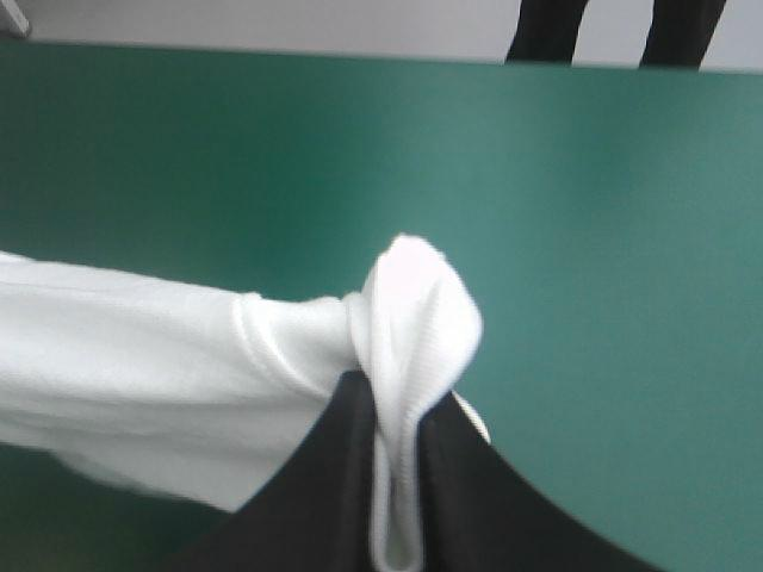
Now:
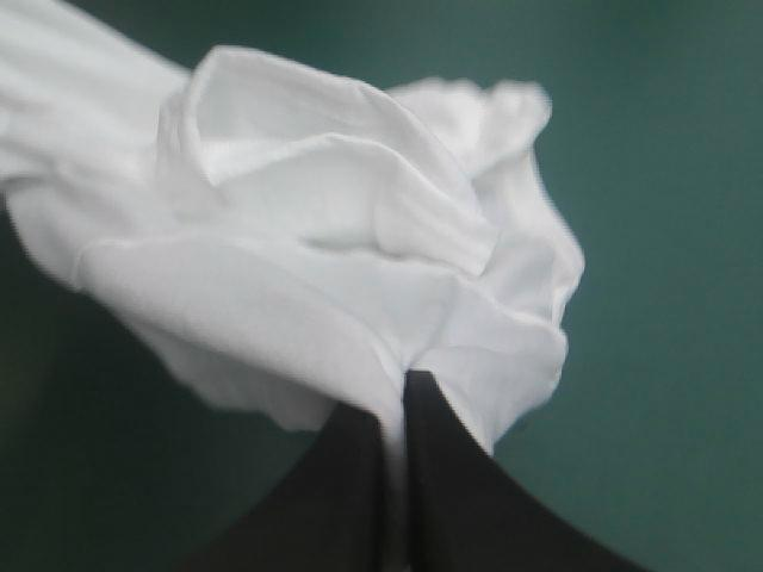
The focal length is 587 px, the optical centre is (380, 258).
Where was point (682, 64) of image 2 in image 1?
[559, 285]
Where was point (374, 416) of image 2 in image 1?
on the gripper
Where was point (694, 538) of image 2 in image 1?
out of view
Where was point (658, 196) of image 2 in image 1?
[552, 393]
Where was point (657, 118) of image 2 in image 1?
[544, 329]
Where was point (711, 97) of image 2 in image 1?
[585, 308]
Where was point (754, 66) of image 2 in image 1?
[617, 279]
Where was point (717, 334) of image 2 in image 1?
[616, 512]
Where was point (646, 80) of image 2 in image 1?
[532, 300]
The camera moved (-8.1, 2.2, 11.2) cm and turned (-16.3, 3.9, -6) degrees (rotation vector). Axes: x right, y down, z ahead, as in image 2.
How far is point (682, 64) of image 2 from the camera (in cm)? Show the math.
Same point in image 1: (559, 285)
Lens distortion: small
With the camera's turn undone = (559, 285) rotated by (16.3, -3.9, 6) degrees = (525, 134)
Shift in x = 525 - 682 = -157 px
Pixels from centre = 525 - 380 = 145 px
Depth = (focal length × move right - pixels from centre × move ahead) / shift = (587 × (-8.1) - 145 × 11.2) / (-157) = (-4754.7 - 1624) / (-157) = -6378.7 / (-157) = 40.6 cm
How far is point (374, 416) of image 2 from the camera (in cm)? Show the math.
Same point in image 1: it moves with the camera, so can't triangulate
Depth ≈ 9.9 cm
